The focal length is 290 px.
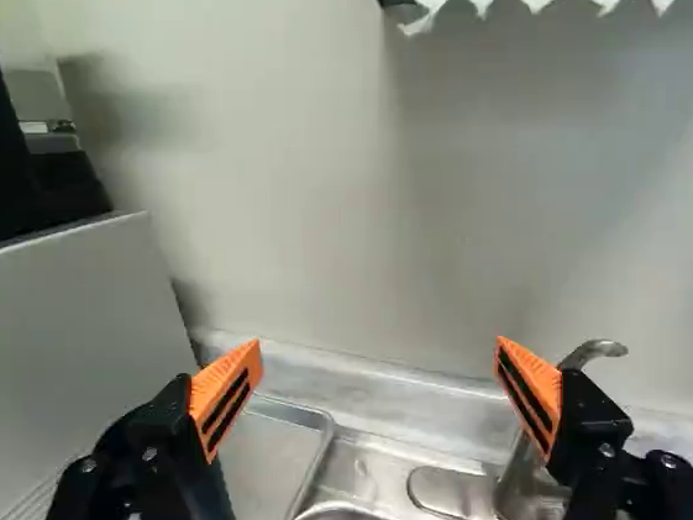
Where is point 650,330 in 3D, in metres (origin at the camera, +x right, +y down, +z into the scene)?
(0.345, 0.079, 0.296)

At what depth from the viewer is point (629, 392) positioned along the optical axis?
0.328 m

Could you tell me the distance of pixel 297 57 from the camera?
0.335 meters

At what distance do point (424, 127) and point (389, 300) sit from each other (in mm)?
215

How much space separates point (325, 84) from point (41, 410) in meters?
0.437

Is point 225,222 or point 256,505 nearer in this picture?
point 256,505

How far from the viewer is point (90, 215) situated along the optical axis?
36.1 cm

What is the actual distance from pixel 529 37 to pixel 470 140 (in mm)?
93

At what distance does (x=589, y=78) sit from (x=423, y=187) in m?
0.173

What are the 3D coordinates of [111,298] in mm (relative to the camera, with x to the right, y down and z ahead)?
(-265, 45, 359)

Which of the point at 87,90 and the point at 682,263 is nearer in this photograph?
the point at 682,263

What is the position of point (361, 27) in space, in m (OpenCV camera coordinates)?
(0.015, -0.227, 0.303)

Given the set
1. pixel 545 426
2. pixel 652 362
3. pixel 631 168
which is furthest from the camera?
pixel 652 362

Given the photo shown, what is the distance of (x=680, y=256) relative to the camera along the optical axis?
0.869 feet

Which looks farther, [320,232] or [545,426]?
[320,232]

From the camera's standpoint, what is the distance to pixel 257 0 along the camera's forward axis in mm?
330

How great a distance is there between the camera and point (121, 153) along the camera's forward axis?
0.469 m

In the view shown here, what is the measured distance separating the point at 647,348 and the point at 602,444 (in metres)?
0.338

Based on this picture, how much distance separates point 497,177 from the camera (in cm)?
30.3

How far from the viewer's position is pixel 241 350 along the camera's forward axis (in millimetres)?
165

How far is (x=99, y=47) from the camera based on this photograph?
0.419m

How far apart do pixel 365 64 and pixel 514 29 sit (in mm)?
140

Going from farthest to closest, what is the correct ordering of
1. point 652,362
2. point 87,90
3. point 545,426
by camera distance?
point 87,90 > point 652,362 > point 545,426
